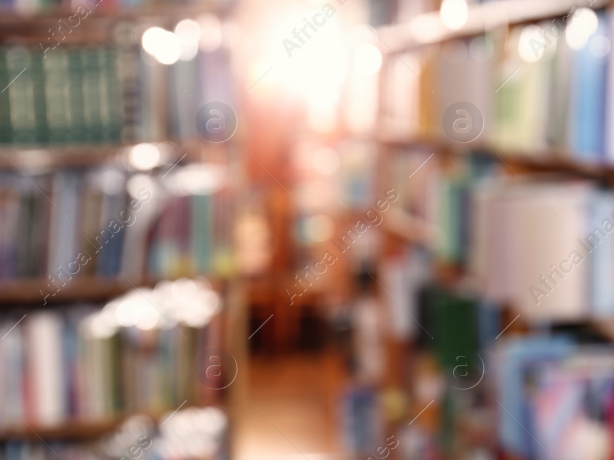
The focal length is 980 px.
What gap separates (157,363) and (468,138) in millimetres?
1245

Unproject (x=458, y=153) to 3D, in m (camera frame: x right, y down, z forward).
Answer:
(0.56, -0.28, 3.59)

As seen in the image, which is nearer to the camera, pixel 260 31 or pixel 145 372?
pixel 145 372

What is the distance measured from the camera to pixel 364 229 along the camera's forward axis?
15.7 feet

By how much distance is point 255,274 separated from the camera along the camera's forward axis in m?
6.29

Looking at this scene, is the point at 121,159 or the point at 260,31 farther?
the point at 260,31

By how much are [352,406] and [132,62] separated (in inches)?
90.8

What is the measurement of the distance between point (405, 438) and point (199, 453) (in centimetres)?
132

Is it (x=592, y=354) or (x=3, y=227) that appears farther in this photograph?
(x=3, y=227)

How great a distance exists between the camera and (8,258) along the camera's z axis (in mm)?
2927

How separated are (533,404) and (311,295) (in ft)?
13.3

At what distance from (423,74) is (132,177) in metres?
1.31

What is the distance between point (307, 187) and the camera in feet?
21.0

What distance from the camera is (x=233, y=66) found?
115 inches

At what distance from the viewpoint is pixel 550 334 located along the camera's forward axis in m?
2.69

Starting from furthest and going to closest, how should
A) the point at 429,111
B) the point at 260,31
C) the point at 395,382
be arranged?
1. the point at 260,31
2. the point at 395,382
3. the point at 429,111

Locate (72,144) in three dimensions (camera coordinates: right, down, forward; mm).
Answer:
(-692, -252, 2922)

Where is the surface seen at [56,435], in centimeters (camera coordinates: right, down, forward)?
(-77, 63, 303)

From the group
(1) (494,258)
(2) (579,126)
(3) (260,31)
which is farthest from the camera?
(3) (260,31)

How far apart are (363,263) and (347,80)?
95 centimetres

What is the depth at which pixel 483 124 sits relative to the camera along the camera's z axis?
10.1ft

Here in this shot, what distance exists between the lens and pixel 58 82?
288 centimetres

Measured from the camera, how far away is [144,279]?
2.96 meters
